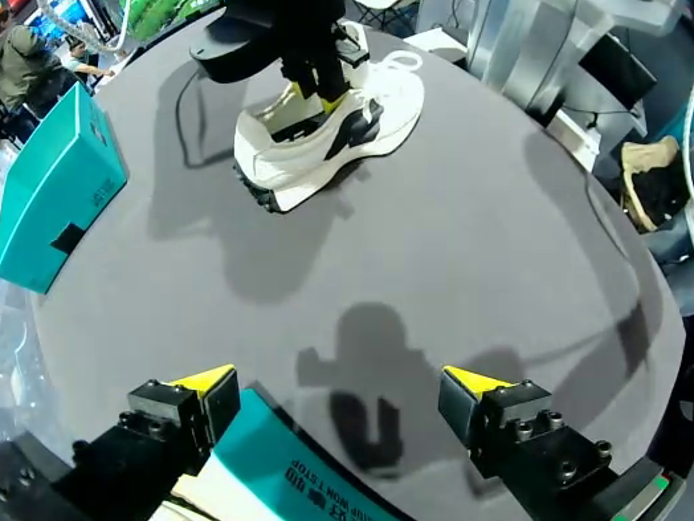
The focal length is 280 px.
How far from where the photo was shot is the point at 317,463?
220 millimetres

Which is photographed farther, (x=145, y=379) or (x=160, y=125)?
(x=160, y=125)

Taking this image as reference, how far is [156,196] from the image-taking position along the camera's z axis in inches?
13.64

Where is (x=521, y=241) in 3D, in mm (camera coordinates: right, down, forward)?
(225, -26, 313)

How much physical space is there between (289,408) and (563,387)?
336 millimetres

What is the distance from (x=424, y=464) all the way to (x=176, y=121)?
2.104 feet

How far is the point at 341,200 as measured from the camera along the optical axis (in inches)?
13.11

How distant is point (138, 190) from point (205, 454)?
17.60 inches

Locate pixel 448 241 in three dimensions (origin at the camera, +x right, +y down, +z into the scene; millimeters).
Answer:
(118, -22, 314)

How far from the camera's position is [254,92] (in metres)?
0.411

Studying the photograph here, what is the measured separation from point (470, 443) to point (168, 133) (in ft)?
1.846

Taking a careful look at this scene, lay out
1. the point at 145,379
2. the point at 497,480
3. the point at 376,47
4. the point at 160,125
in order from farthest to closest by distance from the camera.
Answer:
the point at 376,47 → the point at 160,125 → the point at 145,379 → the point at 497,480

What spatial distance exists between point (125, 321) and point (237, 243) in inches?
7.94

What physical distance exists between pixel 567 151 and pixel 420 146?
0.306 metres

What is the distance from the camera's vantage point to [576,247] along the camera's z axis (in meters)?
0.309

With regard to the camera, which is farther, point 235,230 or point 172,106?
point 172,106

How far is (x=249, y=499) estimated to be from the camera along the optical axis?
11.4 centimetres

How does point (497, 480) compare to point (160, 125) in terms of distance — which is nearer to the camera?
point (497, 480)

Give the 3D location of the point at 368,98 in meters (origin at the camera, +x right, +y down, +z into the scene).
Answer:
(0.024, -0.189, 0.288)

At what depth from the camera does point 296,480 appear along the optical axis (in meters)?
0.165

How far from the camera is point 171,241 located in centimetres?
32.1

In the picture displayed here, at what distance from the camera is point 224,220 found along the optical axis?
0.329 m

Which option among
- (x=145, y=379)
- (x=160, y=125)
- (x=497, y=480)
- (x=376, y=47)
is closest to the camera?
(x=497, y=480)
